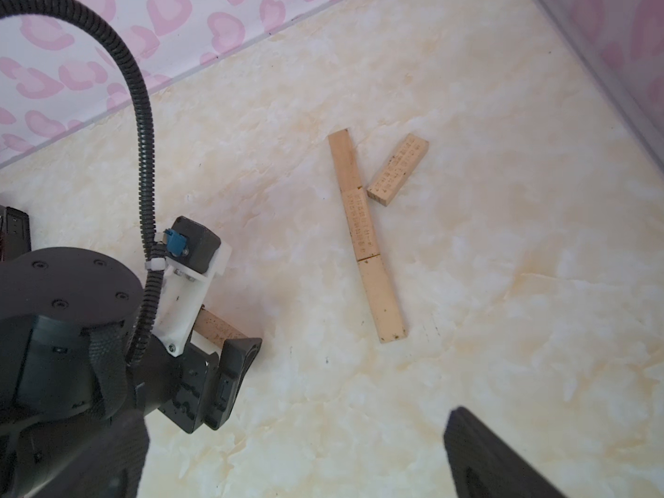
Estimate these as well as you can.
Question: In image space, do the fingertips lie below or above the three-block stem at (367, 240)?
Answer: below

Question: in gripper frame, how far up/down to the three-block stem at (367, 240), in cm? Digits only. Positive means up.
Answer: -4.7

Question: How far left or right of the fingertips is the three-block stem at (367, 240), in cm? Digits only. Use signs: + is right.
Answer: 7.6

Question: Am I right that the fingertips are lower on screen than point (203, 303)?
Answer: yes

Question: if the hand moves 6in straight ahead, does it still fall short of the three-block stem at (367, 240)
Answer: yes

